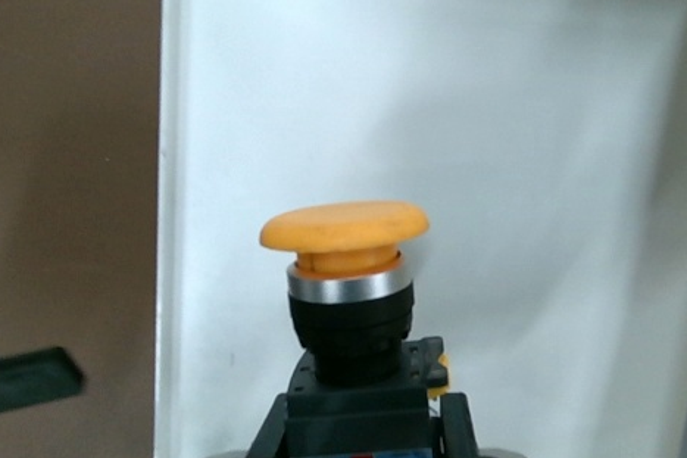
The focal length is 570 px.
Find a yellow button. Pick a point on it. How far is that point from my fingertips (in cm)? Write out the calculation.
Where the fingertips would meet: at (370, 421), depth ≈ 16.4 cm
Yellow button: at (343, 240), depth ≈ 13.0 cm
Forward = object depth - fingertip depth = 13.0 - 16.4 = -3.4 cm
Right of the fingertips ≈ -0.4 cm
Down from the fingertips ≈ -5.4 cm
Total distance = √(forward² + right² + down²) = √((-3.4)² + (-0.4)² + (-5.4)²) = 6.4 cm
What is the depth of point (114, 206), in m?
0.405
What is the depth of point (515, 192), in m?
0.192
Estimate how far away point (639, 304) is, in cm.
20.3
